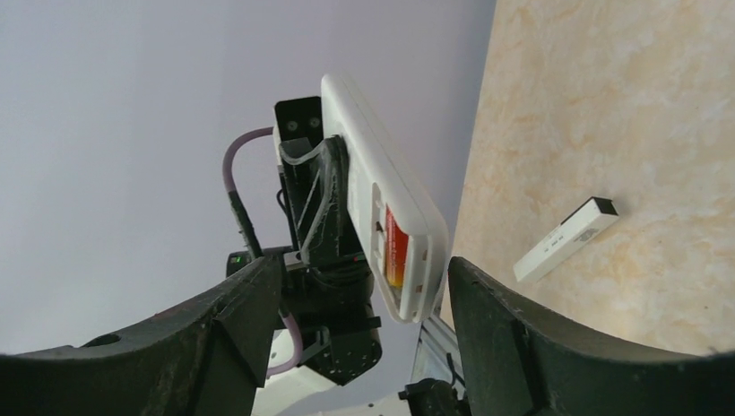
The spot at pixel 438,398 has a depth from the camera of 48 centimeters.
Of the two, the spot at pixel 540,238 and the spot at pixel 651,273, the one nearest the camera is the spot at pixel 651,273.
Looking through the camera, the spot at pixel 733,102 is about 31 centimeters away.
